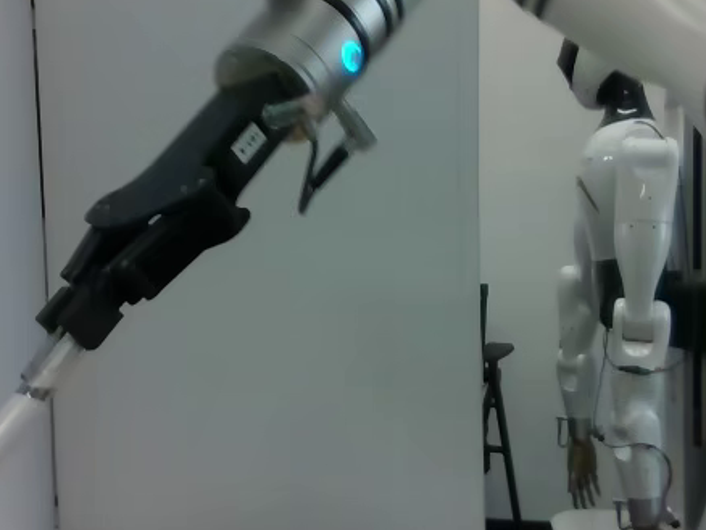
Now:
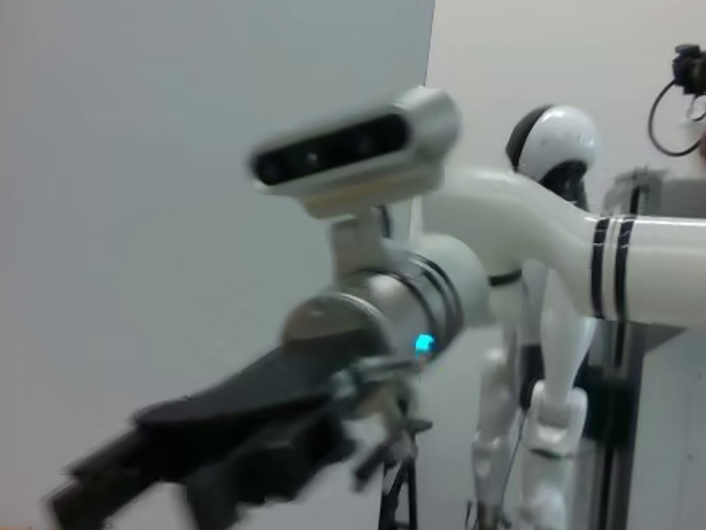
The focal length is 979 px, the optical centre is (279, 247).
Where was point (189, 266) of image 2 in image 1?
[264, 268]
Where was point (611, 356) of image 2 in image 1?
[689, 262]
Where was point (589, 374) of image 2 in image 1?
[669, 281]
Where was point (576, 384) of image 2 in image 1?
[657, 297]
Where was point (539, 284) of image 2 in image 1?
[606, 199]
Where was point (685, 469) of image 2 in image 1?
out of view
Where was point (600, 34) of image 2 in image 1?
out of view
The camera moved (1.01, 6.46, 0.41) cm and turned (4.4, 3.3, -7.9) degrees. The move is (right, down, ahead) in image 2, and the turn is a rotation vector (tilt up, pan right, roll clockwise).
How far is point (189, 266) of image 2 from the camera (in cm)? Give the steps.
In image 1: (264, 268)
Lens distortion: small
With the camera's turn undone = (264, 268) rotated by (-4.4, -3.3, 7.9) degrees = (199, 337)
Shift in y = 337 - 266 = 71 px
Pixels from centre = 337 - 247 = 90 px
Depth = (focal length · move down - pixels from centre · move ahead) / shift = (979 · 6.46 - 90 · 0.41) / 71 = (6324.34 - 36.9) / 71 = 6287.44 / 71 = 88.6 cm
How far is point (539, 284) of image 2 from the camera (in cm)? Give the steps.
In image 1: (606, 199)
Lens distortion: small
With the camera's turn undone = (606, 199) rotated by (-4.4, -3.3, 7.9) degrees = (543, 315)
Shift in y = 315 - 284 = 31 px
Pixels from centre = 315 - 247 = 68 px
Depth = (focal length · move down - pixels from centre · move ahead) / shift = (979 · 6.46 - 68 · 0.41) / 31 = (6324.34 - 27.88) / 31 = 6296.46 / 31 = 203.1 cm
